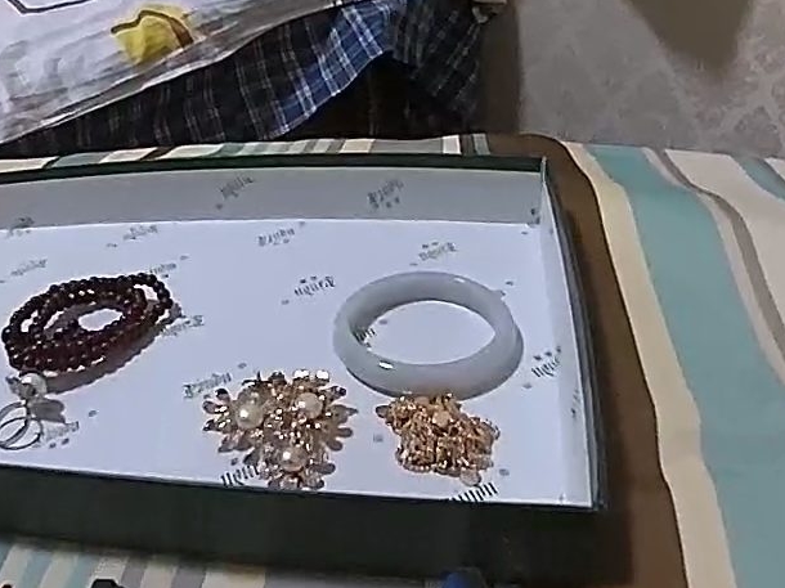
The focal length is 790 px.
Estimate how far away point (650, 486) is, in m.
0.228
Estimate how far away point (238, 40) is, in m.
0.786
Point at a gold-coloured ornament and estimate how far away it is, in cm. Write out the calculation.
Pixel: (287, 425)
Endpoints: (209, 431), (349, 431)
Size in pixels = 349 - 209 = 140 px
Physical size ≈ 4.8 cm
Distance from the camera = focal length × physical size / size in pixels = 790 × 4.8 / 140 = 27.1 cm
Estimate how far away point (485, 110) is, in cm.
104.8
